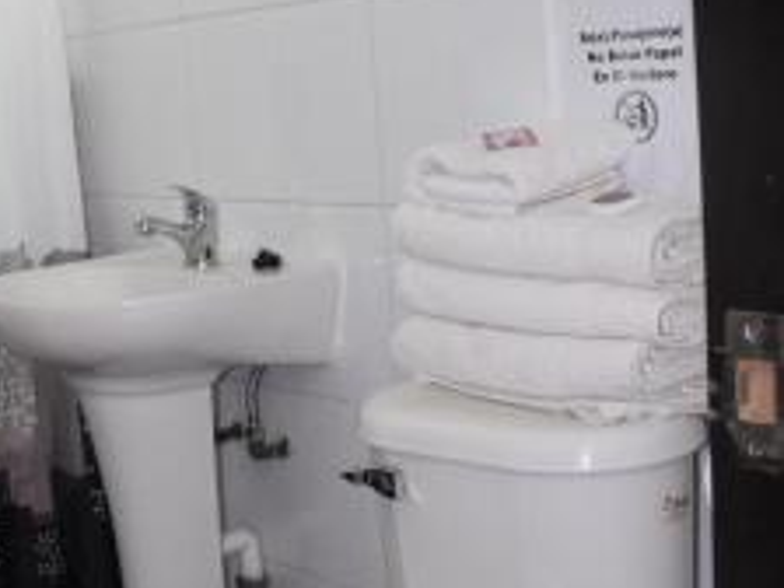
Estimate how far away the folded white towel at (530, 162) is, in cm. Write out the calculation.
Endpoints: (407, 185), (628, 149)
Real size ≈ 22.7 cm
Size in pixels = √((628 - 407)² + (185 - 149)²) = 224 px
Focal length ≈ 1430 px
Depth = focal length × real size / size in pixels = 1430 × 22.7 / 224 = 144.9 cm
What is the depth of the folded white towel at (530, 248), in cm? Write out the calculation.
Endpoints: (396, 240), (703, 240)
Real size ≈ 28.5 cm
Size in pixels = 703 - 396 = 307 px
Depth = focal length × real size / size in pixels = 1430 × 28.5 / 307 = 132.8 cm
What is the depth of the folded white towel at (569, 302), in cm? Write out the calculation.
Endpoints: (395, 288), (704, 322)
Real size ≈ 29.2 cm
Size in pixels = √((704 - 395)² + (322 - 288)²) = 311 px
Depth = focal length × real size / size in pixels = 1430 × 29.2 / 311 = 134.3 cm
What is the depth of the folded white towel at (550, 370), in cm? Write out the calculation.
Endpoints: (393, 352), (706, 388)
Real size ≈ 29.3 cm
Size in pixels = √((706 - 393)² + (388 - 352)²) = 315 px
Depth = focal length × real size / size in pixels = 1430 × 29.3 / 315 = 133.0 cm
